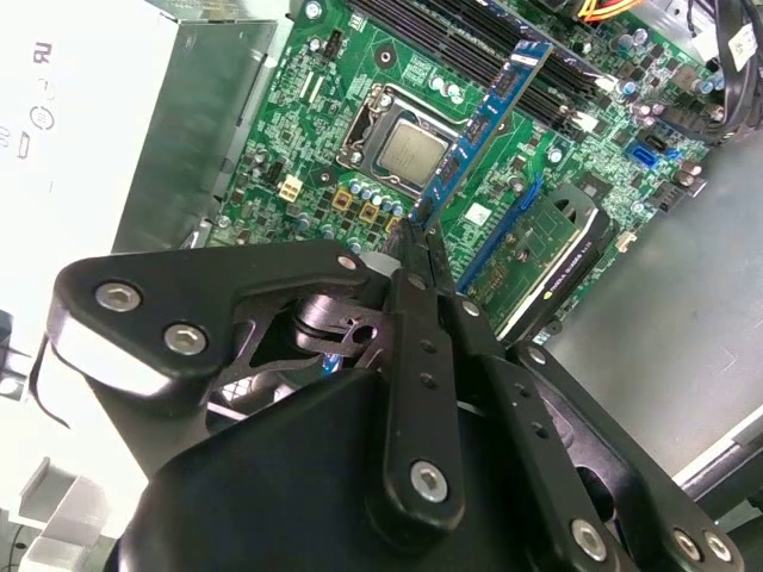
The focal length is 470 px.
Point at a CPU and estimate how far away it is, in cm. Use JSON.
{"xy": [411, 148], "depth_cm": 27.1}
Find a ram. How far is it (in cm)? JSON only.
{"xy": [483, 119], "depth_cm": 17.6}
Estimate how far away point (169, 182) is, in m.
0.185
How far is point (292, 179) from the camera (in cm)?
28.3
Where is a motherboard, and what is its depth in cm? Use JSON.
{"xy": [323, 119], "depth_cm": 26.8}
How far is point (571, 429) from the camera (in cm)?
10.8
